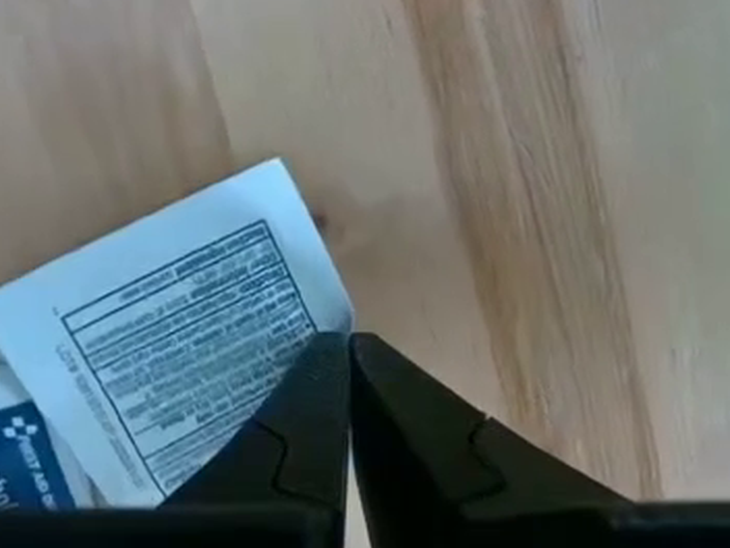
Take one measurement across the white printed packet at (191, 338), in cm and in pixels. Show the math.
Physical size ~ 5.0 cm
Edges: (47, 411), (333, 268)
Size in the image = sqrt((333 - 47)**2 + (411 - 268)**2) = 320 px
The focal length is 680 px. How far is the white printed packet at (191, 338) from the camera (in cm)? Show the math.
Depth = focal length * physical size / size in the image = 680 * 5.0 / 320 = 10.6 cm
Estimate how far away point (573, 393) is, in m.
0.120
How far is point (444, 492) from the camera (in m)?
0.060
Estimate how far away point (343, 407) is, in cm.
7.8
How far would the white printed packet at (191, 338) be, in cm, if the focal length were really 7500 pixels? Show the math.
Depth = focal length * physical size / size in the image = 7500 * 5.0 / 320 = 117.2 cm
